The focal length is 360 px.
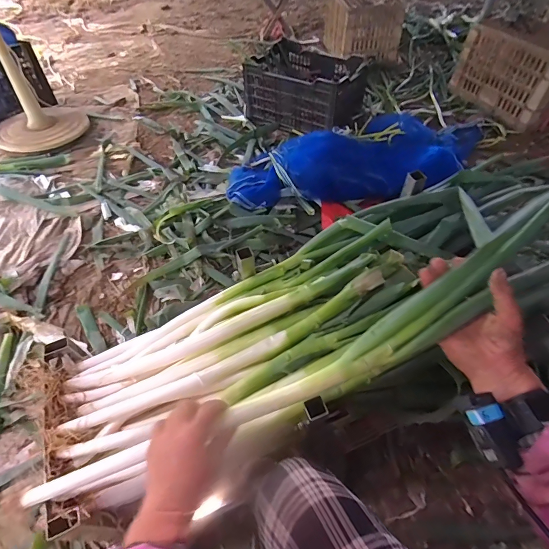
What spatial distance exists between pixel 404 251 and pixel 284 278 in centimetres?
20.7

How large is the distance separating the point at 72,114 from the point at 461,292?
5.949 ft

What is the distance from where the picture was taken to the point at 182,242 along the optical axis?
111.1 centimetres

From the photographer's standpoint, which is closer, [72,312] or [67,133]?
[72,312]

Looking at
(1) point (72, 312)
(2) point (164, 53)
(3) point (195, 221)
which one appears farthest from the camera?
(2) point (164, 53)

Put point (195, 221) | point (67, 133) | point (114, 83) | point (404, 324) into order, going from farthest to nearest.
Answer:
point (114, 83) > point (67, 133) > point (195, 221) > point (404, 324)

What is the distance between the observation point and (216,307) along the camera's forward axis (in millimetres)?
623

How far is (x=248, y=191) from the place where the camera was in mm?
1236

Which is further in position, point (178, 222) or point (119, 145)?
point (119, 145)

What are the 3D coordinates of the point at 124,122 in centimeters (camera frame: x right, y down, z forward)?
(-69.3, -70.0, 164.9)

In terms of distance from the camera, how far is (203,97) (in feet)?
5.943

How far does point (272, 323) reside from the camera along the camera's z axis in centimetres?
58.5

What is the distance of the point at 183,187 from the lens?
1352mm

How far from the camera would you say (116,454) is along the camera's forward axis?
535mm

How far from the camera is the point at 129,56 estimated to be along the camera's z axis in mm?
2273

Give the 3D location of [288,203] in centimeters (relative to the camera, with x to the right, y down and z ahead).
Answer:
(5.0, -25.2, 127.0)

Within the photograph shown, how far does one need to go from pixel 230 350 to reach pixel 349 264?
0.235m

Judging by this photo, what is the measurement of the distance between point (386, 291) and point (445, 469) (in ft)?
1.732

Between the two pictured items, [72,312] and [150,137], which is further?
[150,137]

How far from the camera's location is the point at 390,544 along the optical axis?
1.158 feet

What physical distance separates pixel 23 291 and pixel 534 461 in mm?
1228

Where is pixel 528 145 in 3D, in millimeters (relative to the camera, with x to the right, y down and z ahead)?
(1125, -569, 1583)

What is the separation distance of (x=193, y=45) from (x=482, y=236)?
2.467 meters
